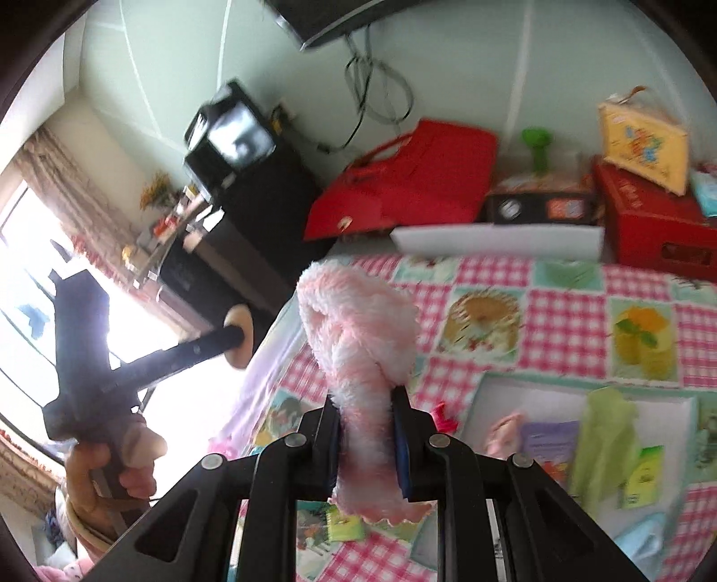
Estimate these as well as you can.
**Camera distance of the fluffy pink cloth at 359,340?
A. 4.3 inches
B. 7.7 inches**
A

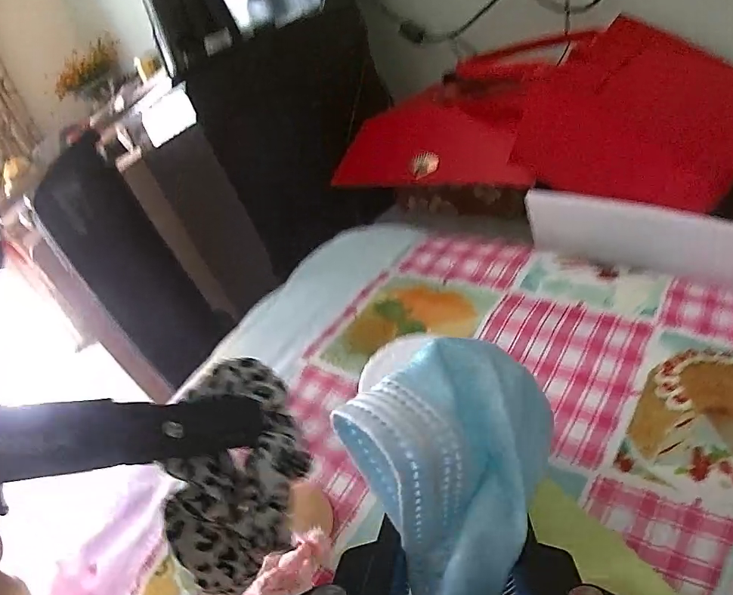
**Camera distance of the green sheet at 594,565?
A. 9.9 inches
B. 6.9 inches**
B

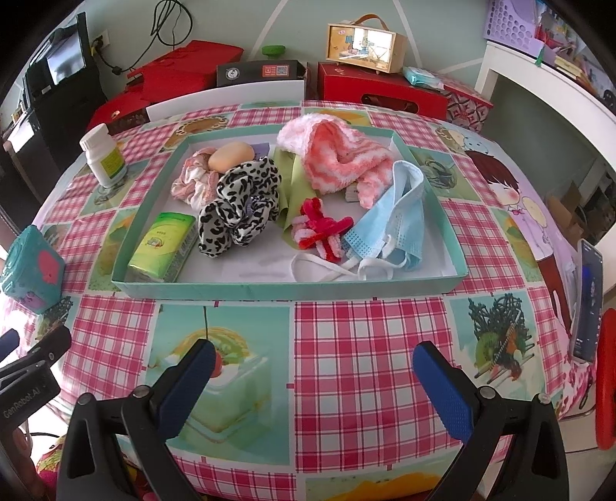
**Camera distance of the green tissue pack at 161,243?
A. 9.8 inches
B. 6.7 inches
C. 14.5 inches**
B

